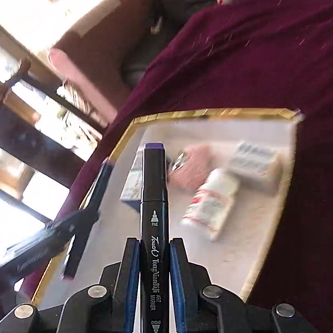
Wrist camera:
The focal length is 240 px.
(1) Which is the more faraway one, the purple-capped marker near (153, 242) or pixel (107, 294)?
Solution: The purple-capped marker near (153, 242) sits farther back.
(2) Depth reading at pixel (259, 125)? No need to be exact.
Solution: I'd estimate 23 cm.
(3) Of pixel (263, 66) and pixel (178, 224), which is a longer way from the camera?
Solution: pixel (263, 66)
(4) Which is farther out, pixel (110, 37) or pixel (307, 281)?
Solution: Pixel (110, 37), by depth.
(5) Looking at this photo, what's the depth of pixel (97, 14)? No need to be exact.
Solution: It's about 119 cm away.
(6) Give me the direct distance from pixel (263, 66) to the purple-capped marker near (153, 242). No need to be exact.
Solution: That's roughly 32 cm.
